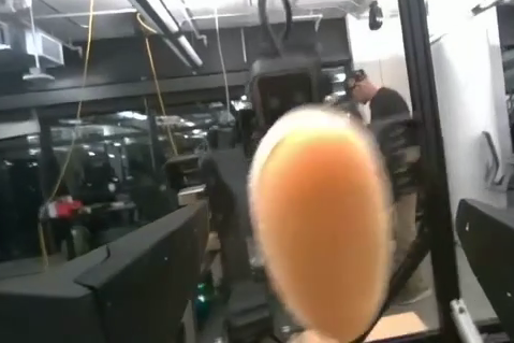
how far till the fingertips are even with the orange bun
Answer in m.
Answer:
roughly 0.020 m
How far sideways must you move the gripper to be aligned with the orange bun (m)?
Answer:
0.005 m left
